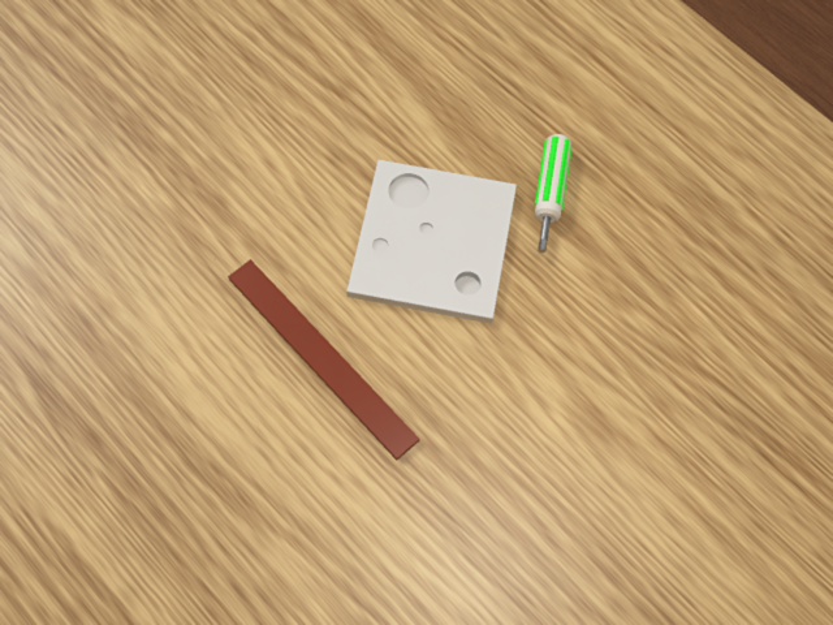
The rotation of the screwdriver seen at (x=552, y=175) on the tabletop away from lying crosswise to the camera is 80 degrees.
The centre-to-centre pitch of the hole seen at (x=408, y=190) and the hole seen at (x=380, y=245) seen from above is 6 centimeters.
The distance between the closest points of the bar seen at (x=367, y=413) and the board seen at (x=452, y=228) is 4 centimeters.
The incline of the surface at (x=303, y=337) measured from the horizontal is 0 degrees.
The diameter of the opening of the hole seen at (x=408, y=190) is 3 centimeters.
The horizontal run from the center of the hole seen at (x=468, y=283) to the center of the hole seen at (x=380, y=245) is 8 centimeters.
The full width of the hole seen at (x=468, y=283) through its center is 2 centimeters.
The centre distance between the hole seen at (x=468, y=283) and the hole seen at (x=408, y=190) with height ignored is 10 centimeters.
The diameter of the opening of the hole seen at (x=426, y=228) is 1 centimeter.
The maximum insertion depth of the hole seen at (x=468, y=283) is 1 centimeter.
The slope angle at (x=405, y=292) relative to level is 0 degrees.
